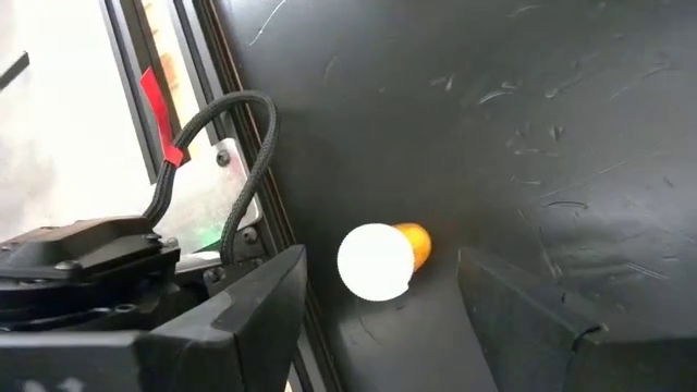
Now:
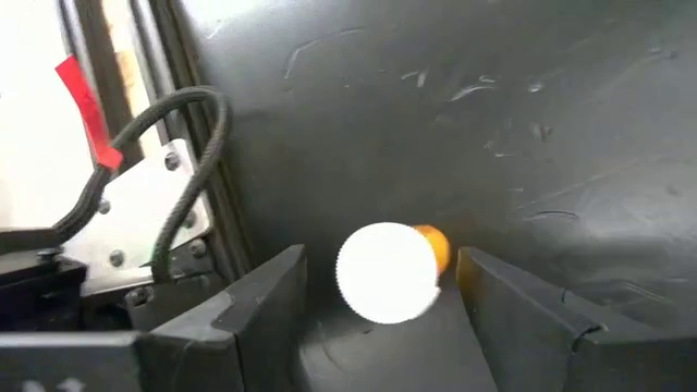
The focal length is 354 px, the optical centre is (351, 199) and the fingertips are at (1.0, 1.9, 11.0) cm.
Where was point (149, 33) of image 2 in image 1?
[196, 40]
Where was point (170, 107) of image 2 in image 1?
[221, 109]
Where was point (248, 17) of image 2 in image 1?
[286, 28]
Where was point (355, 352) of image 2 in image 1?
[388, 326]
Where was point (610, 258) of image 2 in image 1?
[614, 242]
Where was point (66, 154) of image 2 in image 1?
[120, 148]
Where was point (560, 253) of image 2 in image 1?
[570, 237]
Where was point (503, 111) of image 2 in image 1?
[522, 114]
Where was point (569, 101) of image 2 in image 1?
[581, 106]
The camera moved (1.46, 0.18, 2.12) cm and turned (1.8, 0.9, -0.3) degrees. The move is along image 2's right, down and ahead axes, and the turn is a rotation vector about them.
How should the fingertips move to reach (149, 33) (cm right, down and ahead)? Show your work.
Match in image 1: (196, 40)
Lens distortion: small
Without the rotation = (196, 40) rotated by (-1.8, -0.9, 0.3) degrees = (192, 51)
Shift in x = 192 - 149 = 43 px
Pixels from centre = 192 - 351 = -159 px
Depth = (focal length * move right - pixels from centre * move ahead) / shift = (354 * 1.46 - (-159) * 2.12) / 43 = (516.84 - (-337.08)) / 43 = 853.92 / 43 = 19.9 cm
Right of the camera ~ -11.5 cm
Down from the camera ~ -9.5 cm
Offset = (right, down, depth) - fingertips = (-11.5, -9.5, 19.9) - (1.0, 1.9, 11.0) = (-12.5, -11.4, 8.9) cm
Between the fingers? no
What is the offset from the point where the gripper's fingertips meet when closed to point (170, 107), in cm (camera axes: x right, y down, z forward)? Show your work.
Match in image 1: (221, 109)
Lens distortion: small
Without the rotation = (221, 109) rotated by (-1.8, -0.9, 0.3) degrees = (216, 120)
Shift in x = 216 - 170 = 46 px
Pixels from centre = 216 - 351 = -135 px
Depth = (focal length * move right - pixels from centre * move ahead) / shift = (354 * 1.46 - (-135) * 2.12) / 46 = (516.84 - (-286.2)) / 46 = 803.04 / 46 = 17.5 cm
Right of the camera = (x - centre x) * depth / focal length = (170 - 351) * 17.5 / 354 = -8.9 cm
Down from the camera = (y - centre y) * depth / focal length = (107 - 199) * 17.5 / 354 = -4.5 cm
Offset = (right, down, depth) - fingertips = (-8.9, -4.5, 17.5) - (1.0, 1.9, 11.0) = (-9.9, -6.4, 6.5) cm
Between the fingers? no
